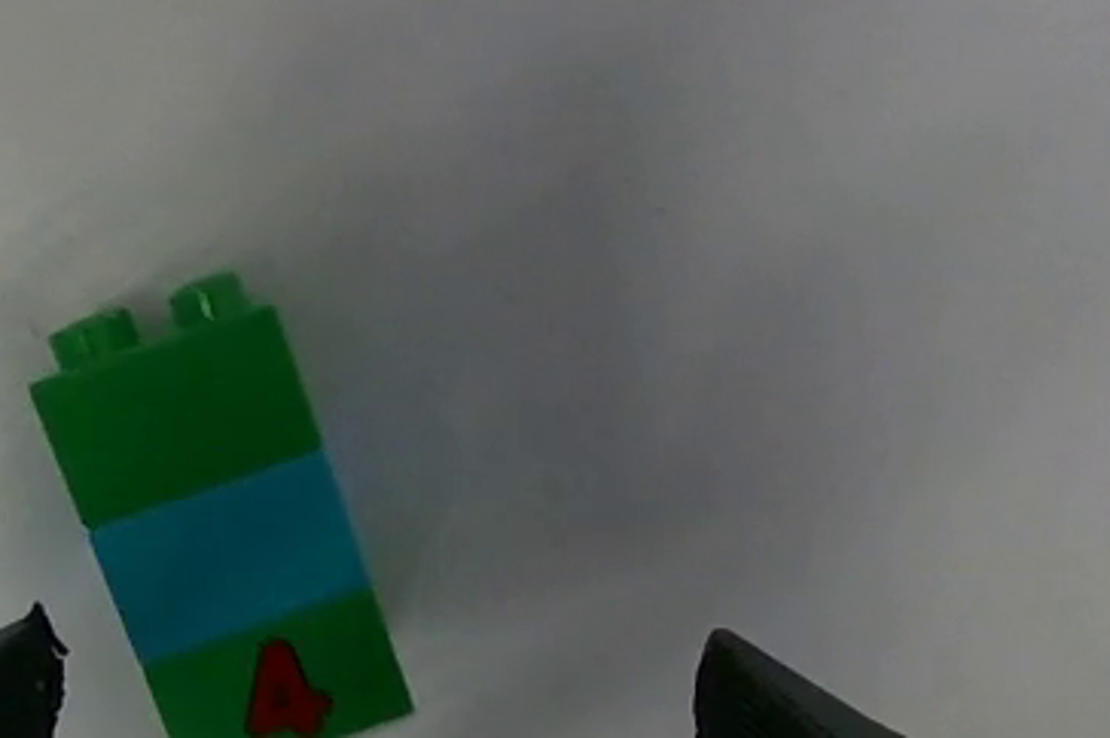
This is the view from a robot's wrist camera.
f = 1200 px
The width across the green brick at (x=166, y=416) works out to 1.9 centimeters.
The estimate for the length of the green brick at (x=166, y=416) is 3.0 centimeters.
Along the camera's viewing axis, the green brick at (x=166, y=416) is 14.6 centimeters out.
